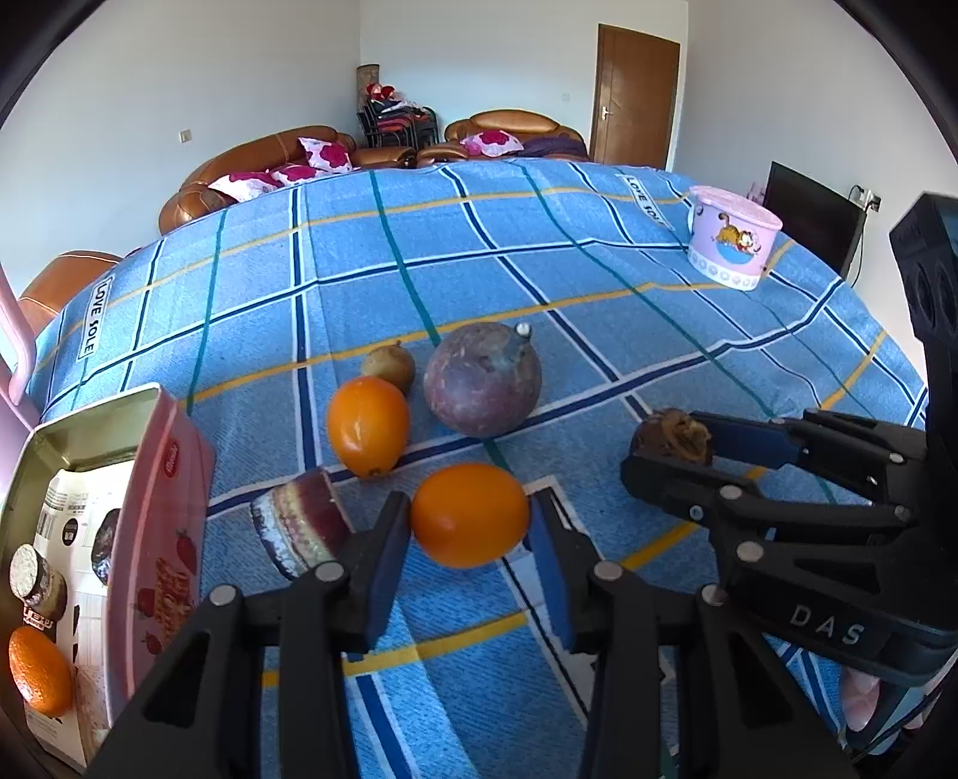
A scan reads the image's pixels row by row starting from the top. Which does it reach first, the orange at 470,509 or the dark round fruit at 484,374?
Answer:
The dark round fruit.
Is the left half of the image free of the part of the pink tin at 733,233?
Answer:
Yes.
